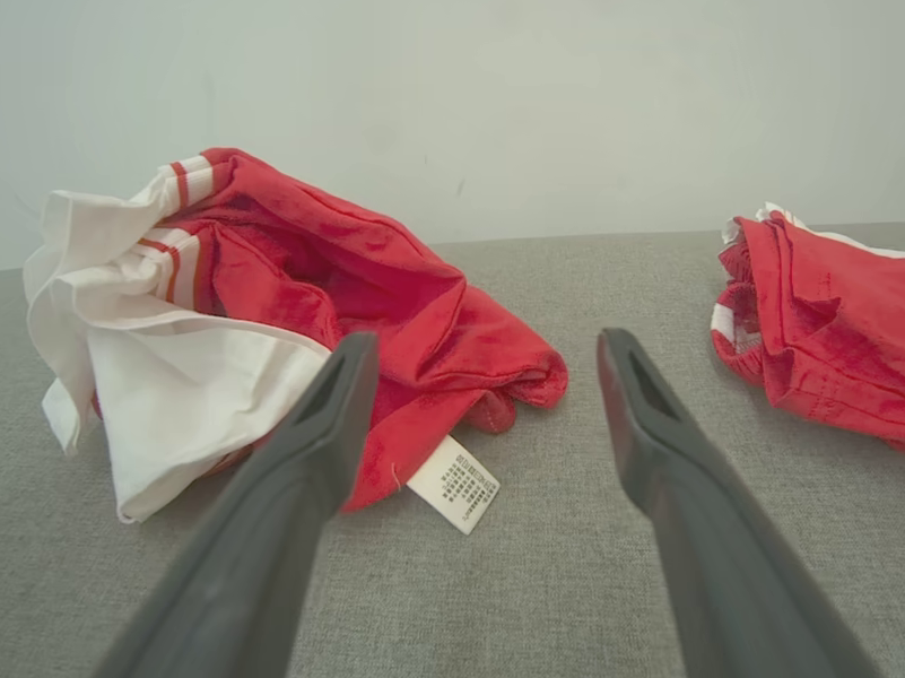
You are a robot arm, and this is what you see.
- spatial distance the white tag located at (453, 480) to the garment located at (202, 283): 14.2 cm
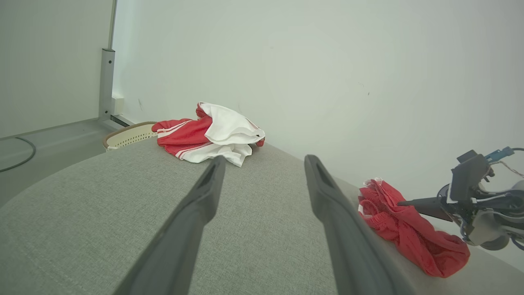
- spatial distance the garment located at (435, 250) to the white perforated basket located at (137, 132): 95.5 cm
